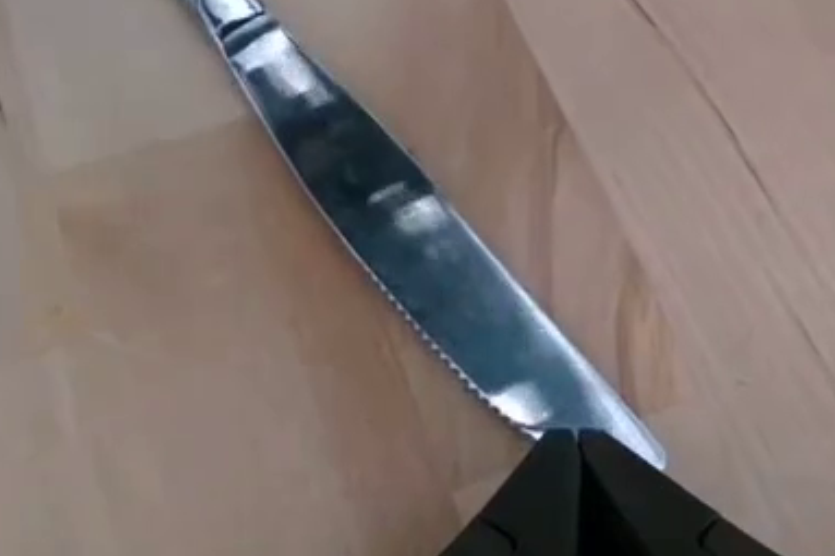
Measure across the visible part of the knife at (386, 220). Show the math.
Actual span ≈ 1.9 cm
Edge pixels: (351, 251), (430, 183)
Span in pixels = √((430 - 351)² + (251 - 183)²) = 104 px
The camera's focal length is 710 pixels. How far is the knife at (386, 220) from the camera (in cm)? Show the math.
Distance = focal length · actual span / span in pixels = 710 · 1.9 / 104 = 13.0 cm
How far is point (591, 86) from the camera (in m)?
0.136
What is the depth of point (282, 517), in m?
0.108
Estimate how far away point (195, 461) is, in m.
0.109
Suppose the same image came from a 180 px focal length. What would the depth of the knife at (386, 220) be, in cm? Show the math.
Distance = focal length · actual span / span in pixels = 180 · 1.9 / 104 = 3.3 cm
